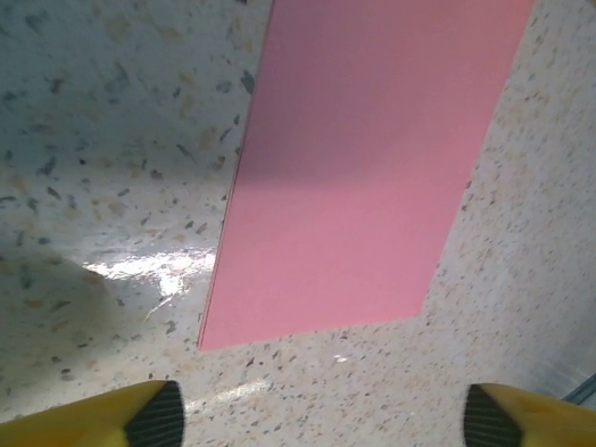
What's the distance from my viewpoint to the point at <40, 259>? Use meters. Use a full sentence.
From the lens, the point at <40, 259> is about 0.085 m away.
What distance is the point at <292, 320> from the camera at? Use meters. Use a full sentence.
The point at <292, 320> sits 0.136 m from the camera.
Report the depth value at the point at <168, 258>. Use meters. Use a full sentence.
The distance from the camera to the point at <168, 258> is 0.102 m.
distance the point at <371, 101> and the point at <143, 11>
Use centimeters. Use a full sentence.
The estimated distance from the point at <143, 11> to the point at <371, 101> is 6.2 cm.
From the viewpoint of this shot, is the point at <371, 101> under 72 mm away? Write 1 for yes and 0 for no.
0
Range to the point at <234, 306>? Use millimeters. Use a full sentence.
The point at <234, 306> is at a depth of 120 mm.
